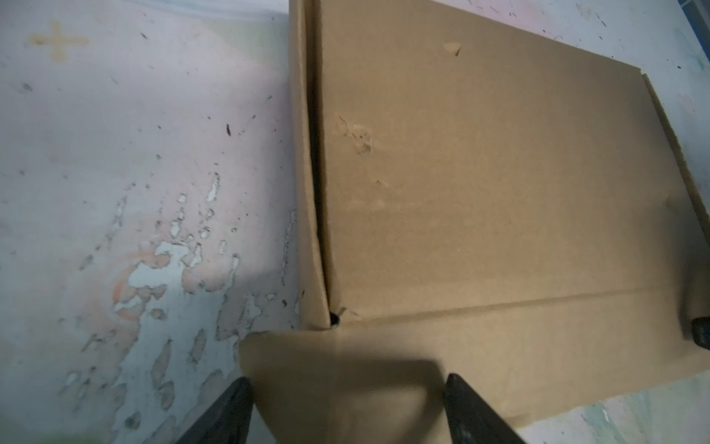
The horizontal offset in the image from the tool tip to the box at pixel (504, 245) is 7cm right.
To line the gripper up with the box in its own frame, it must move 3cm up.
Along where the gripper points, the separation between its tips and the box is 4cm.
